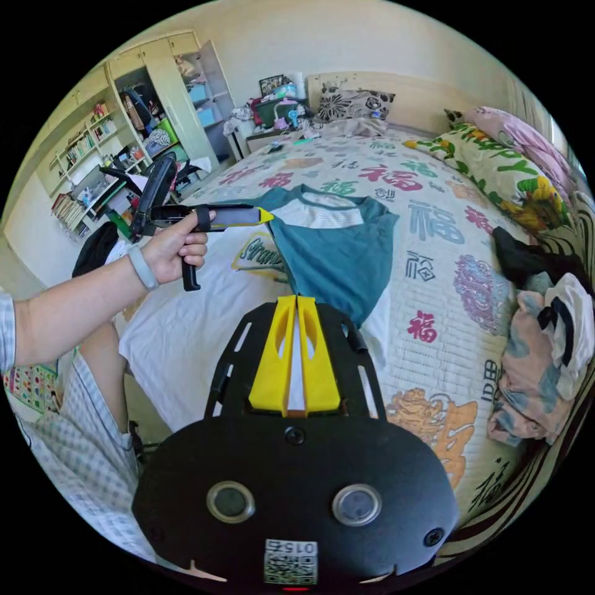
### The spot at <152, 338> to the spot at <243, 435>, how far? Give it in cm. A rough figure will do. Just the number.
37

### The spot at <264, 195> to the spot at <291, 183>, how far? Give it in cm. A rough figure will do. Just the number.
12

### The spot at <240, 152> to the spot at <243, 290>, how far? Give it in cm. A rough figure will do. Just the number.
198

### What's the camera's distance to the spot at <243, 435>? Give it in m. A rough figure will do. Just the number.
0.04

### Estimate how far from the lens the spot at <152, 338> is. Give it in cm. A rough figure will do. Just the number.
28

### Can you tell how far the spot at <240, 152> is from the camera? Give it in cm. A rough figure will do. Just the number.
139

